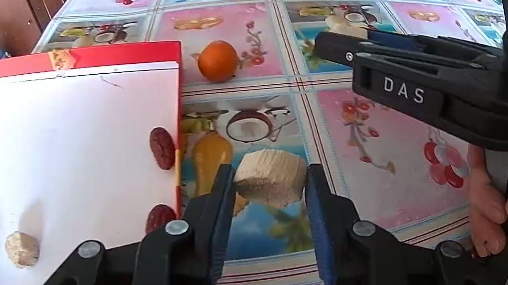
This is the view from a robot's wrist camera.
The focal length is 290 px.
Sorting items by how far they are from the camera, farthest first, does the pale fruit chunk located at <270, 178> come after the orange located at <217, 62>?
Yes
If they were exactly equal in size, which would fill less of the frame: the orange located at <217, 62> or the pale fruit chunk?
The orange
